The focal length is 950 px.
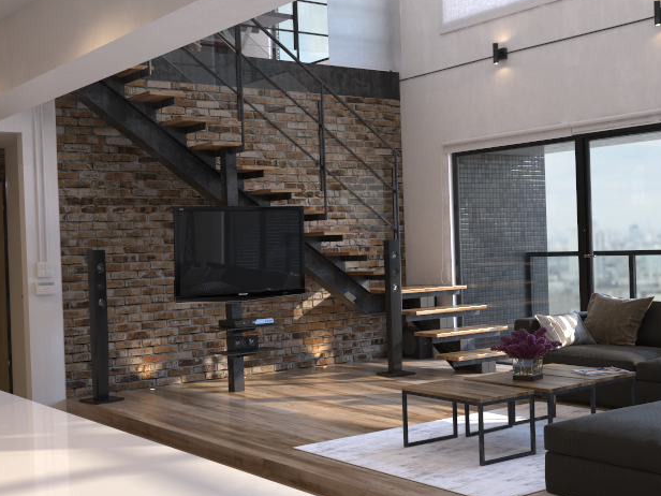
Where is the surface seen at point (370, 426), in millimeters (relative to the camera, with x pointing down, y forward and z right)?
(1151, 6117, 260)

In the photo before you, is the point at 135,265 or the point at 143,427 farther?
the point at 135,265

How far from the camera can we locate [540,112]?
27.5ft

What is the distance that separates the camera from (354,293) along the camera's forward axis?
8.96 metres

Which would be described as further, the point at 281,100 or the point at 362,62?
the point at 362,62

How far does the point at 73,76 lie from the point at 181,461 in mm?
3965

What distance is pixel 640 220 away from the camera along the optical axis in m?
7.67

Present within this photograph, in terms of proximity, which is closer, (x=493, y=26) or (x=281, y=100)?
(x=281, y=100)

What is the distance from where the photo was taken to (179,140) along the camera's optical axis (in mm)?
7838

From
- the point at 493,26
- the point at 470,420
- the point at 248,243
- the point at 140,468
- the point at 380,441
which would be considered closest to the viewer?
the point at 140,468

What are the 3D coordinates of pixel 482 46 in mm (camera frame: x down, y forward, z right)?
(-1892, 8941, 1429)

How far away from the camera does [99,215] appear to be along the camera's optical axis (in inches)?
314

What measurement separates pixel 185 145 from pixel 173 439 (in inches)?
105

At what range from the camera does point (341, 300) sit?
892 centimetres

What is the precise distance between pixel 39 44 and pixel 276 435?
8.99 feet

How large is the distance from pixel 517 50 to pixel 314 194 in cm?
234

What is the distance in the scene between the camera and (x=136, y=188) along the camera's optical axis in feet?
26.9

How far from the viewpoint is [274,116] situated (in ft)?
25.8

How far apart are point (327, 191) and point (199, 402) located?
6.91 ft

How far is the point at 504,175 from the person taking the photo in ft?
29.0

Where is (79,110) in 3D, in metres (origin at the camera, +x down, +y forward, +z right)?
(-1.14, 7.91, -2.07)

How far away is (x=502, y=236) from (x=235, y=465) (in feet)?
13.8

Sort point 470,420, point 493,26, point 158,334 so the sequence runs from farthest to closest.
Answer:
point 493,26, point 158,334, point 470,420
